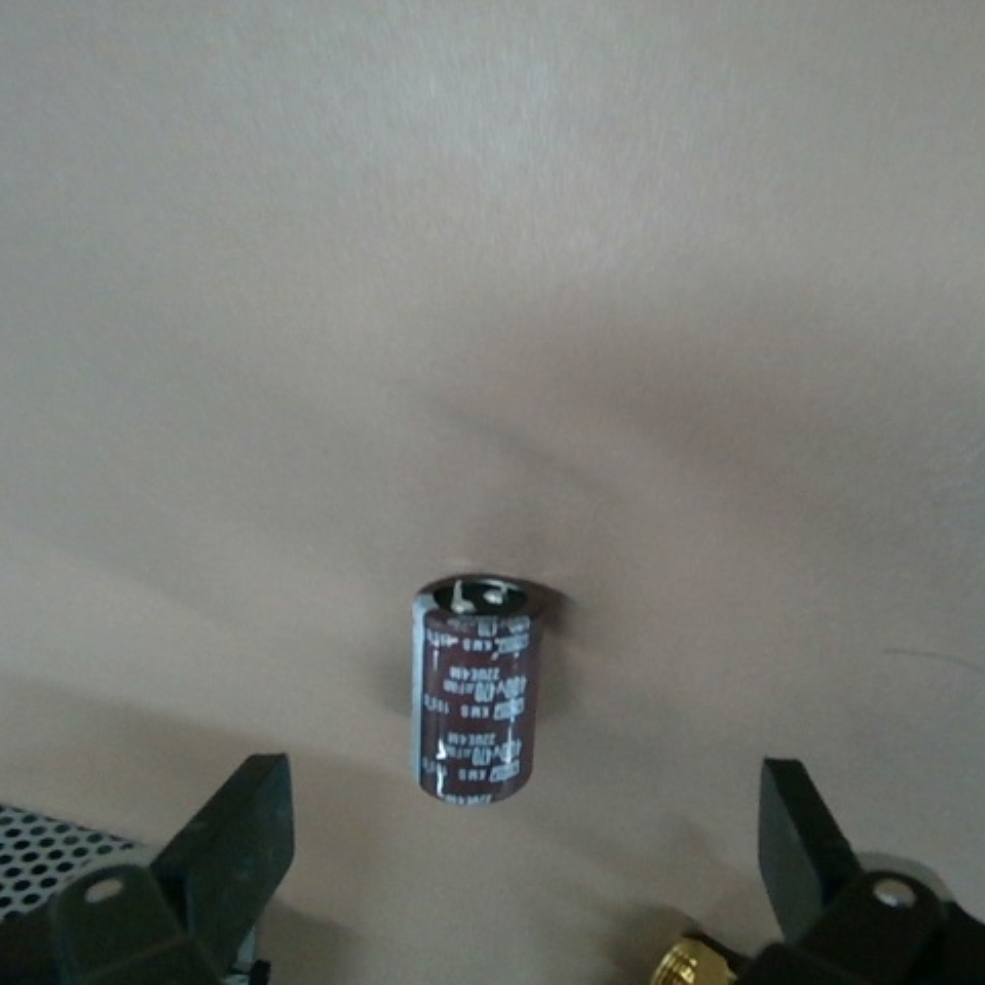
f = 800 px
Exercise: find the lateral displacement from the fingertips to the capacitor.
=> 10 mm to the left
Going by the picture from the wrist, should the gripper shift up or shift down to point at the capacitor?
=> up
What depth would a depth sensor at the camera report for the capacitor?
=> 171 mm
